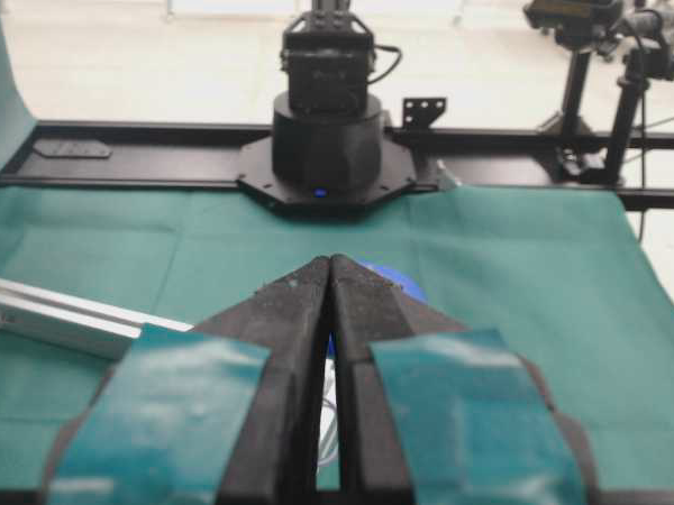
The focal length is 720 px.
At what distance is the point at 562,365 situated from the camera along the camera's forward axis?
19.52 inches

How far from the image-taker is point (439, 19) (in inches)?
146.17

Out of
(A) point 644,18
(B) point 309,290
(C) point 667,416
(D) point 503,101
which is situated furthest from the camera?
(D) point 503,101

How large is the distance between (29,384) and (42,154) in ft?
1.158

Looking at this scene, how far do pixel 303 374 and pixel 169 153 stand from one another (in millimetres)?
718

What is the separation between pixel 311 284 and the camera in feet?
0.327

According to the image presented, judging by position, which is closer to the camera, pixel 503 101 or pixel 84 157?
pixel 84 157

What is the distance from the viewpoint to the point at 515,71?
125.34 inches

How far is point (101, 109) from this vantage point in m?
2.715

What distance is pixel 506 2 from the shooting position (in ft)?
12.184

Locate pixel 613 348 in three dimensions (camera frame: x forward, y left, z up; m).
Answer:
(0.511, -0.196, -0.068)

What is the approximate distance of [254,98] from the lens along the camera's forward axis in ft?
9.346

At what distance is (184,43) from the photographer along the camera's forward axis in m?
3.391

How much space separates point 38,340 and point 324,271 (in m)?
0.442

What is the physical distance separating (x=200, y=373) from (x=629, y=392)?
1.537 feet

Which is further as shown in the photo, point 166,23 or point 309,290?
point 166,23

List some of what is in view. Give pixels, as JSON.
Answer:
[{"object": "gear", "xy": [407, 281]}]

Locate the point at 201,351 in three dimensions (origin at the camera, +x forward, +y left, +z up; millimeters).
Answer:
(67, 13, -9)
